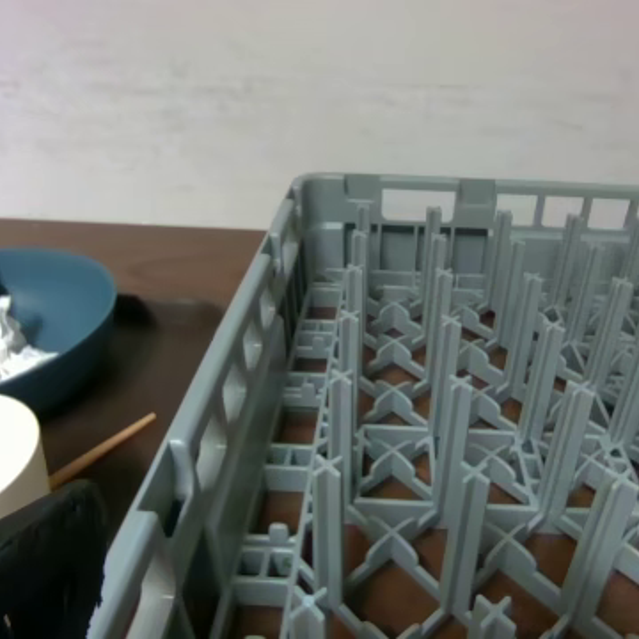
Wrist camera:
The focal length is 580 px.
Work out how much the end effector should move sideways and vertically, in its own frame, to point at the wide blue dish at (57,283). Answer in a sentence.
Move the gripper 24.1 cm to the left and 8.3 cm down.
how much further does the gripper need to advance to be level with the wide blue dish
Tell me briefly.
32.5 cm more.
